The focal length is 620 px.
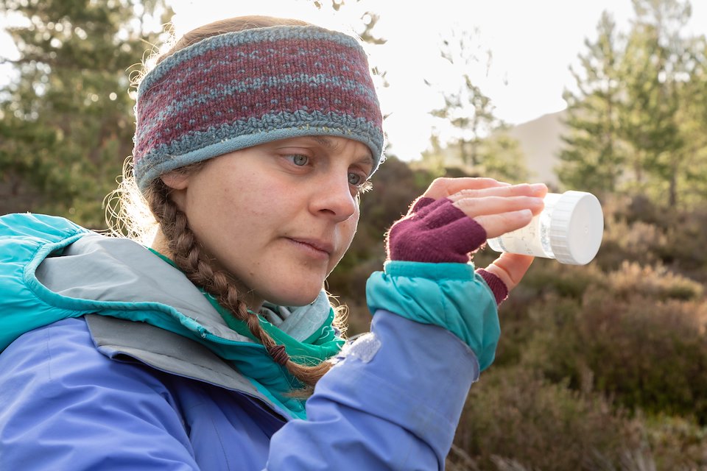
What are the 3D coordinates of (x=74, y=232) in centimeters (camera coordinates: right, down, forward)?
(-76, -1, 169)

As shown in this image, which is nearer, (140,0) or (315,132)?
(315,132)

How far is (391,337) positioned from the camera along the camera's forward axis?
107 cm

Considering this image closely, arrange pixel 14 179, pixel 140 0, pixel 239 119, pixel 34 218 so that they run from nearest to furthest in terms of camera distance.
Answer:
pixel 239 119 < pixel 34 218 < pixel 14 179 < pixel 140 0

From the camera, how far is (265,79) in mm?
1419

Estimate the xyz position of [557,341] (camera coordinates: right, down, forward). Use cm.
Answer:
(226, 117, 689)

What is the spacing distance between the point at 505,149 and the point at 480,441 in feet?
97.0

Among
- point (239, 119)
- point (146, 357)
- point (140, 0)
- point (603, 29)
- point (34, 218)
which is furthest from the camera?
point (603, 29)

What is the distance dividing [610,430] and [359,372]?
391cm

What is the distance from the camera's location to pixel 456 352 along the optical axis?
109 cm

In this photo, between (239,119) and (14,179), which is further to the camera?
(14,179)

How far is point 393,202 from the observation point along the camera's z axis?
14.0 meters

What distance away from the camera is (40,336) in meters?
1.16

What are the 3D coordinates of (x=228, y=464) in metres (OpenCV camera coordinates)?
(-0.23, 0.43, 1.16)

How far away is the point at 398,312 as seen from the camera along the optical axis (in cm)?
108

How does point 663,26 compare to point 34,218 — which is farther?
point 663,26

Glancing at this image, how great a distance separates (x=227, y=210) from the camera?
138 cm

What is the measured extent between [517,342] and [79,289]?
7.02 meters

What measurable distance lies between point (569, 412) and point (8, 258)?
13.7ft

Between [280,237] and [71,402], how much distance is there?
548 millimetres

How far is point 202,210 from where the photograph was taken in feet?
4.71

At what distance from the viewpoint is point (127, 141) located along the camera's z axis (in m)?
11.8

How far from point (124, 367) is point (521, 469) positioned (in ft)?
10.6
